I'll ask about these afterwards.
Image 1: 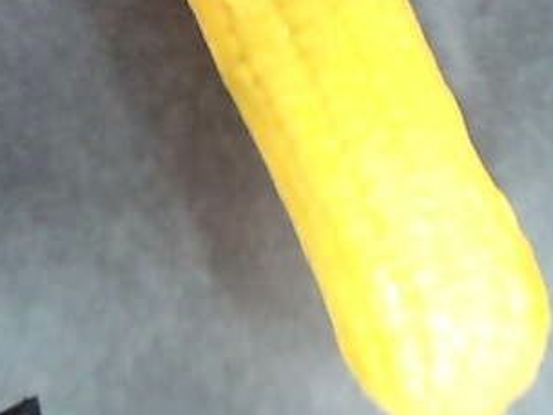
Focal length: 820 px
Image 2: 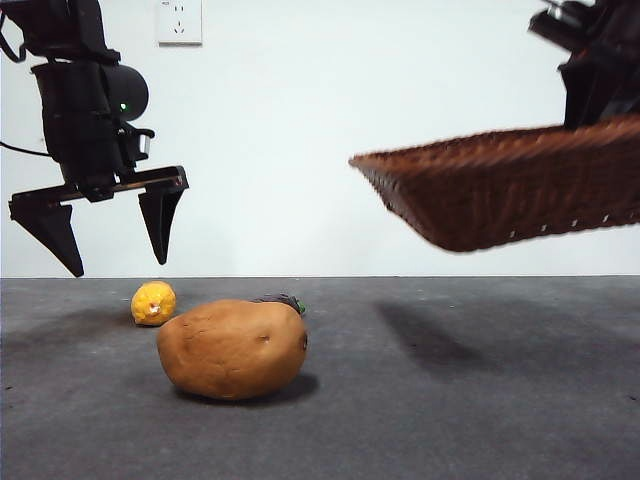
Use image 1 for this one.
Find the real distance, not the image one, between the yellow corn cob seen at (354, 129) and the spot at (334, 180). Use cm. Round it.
About 1 cm.
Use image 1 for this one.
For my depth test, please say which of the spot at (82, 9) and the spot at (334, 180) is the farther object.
the spot at (82, 9)
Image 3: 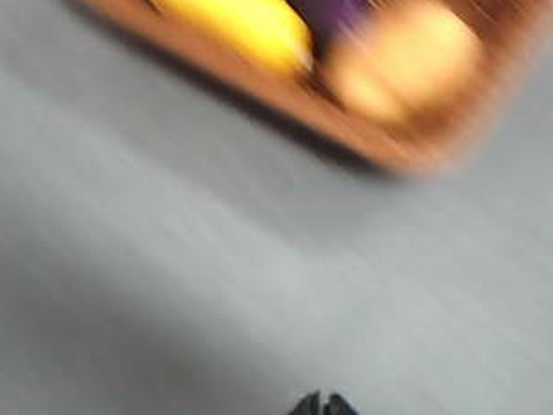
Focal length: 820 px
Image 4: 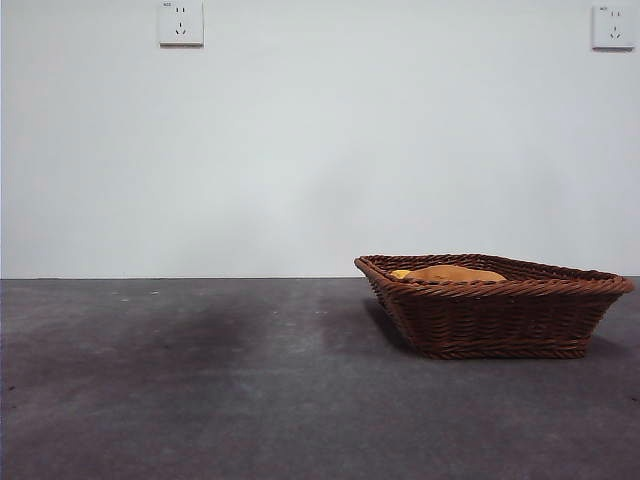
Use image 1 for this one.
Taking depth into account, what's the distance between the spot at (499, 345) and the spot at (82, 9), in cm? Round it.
My estimate is 12 cm.
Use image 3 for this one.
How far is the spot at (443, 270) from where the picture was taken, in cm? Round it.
It's 47 cm away.
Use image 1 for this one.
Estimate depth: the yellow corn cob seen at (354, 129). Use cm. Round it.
Roughly 15 cm.
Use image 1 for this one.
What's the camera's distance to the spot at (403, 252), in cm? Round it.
Depth: 15 cm.
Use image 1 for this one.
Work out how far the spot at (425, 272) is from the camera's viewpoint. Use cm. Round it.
The depth is 15 cm.
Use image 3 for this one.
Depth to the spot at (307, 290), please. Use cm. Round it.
The depth is 47 cm.
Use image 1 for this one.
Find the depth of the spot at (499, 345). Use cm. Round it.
Looks like 15 cm.
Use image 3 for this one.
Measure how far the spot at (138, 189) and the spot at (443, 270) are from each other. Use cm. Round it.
~20 cm
